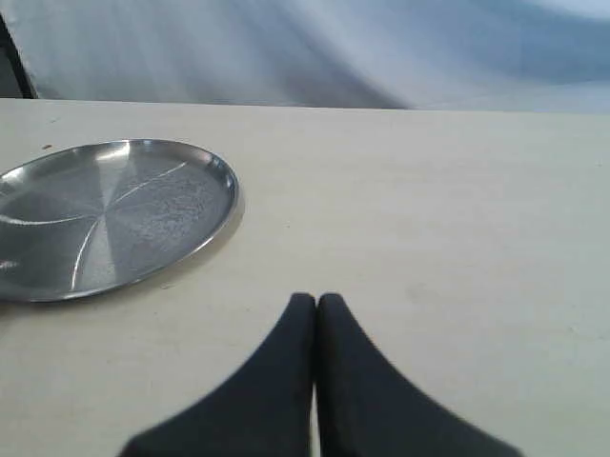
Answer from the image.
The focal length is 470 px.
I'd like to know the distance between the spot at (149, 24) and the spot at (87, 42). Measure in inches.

Approximately 7.5 in

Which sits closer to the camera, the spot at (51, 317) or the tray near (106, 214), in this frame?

The spot at (51, 317)

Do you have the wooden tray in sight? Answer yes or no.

No

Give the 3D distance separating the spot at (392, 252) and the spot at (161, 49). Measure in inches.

Approximately 35.1 in

